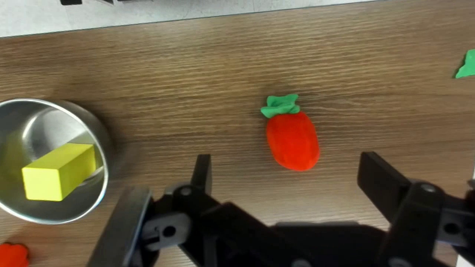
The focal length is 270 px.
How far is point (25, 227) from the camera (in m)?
0.319
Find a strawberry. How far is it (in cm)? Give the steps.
Pixel: (292, 140)
Edges: (283, 96), (299, 170)
Size in pixels = √((299 - 283)² + (170 - 96)²) = 76 px
Actual size ≈ 7.2 cm
Distance from the camera = focal length · actual size / size in pixels = 270 · 7.2 / 76 = 25.6 cm
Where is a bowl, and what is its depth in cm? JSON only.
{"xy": [42, 123], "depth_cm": 27.4}
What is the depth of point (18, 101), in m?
0.224
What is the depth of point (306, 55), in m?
0.260
